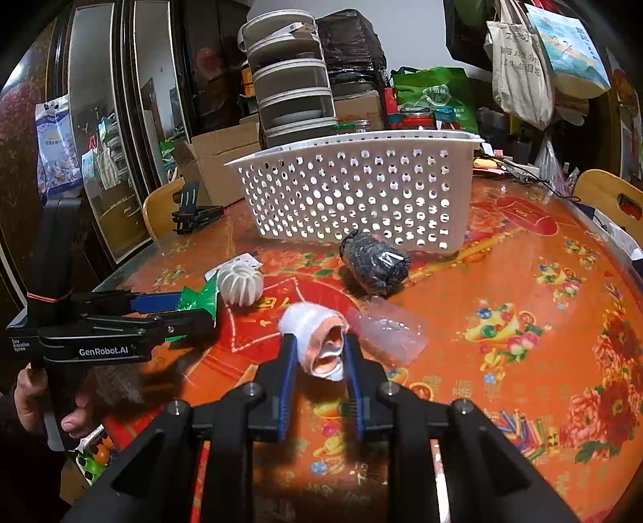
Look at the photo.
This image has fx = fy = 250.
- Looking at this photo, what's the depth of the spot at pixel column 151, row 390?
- around 162 millimeters
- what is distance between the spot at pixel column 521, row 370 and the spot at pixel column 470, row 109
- around 1198 millimeters
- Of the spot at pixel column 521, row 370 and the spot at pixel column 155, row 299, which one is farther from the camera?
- the spot at pixel column 155, row 299
